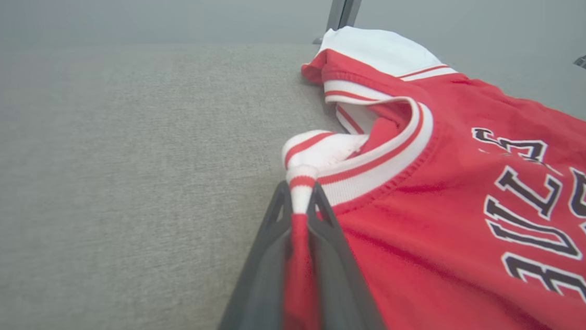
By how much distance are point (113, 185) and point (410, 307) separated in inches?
5.93

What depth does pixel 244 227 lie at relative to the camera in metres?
0.13

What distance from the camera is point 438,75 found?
8.86 inches

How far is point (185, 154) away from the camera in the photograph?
15.3 cm

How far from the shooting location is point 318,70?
202 mm

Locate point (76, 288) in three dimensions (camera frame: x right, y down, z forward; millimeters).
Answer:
(-88, 50, 106)

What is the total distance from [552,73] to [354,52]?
0.30m

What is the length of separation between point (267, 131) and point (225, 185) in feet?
0.16

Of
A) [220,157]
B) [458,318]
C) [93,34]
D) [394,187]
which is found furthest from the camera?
[93,34]

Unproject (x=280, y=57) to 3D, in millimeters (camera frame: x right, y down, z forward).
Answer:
(-12, -103, 243)

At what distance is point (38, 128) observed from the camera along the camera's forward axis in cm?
15.5

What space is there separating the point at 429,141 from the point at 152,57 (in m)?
0.23

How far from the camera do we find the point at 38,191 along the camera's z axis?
129 millimetres

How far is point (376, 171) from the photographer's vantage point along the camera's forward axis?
0.12 metres

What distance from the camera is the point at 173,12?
43.9 centimetres

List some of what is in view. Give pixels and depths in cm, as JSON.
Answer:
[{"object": "jersey", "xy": [466, 190], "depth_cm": 13.6}]

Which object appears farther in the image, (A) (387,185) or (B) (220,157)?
(B) (220,157)

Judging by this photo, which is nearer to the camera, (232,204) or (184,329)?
(184,329)
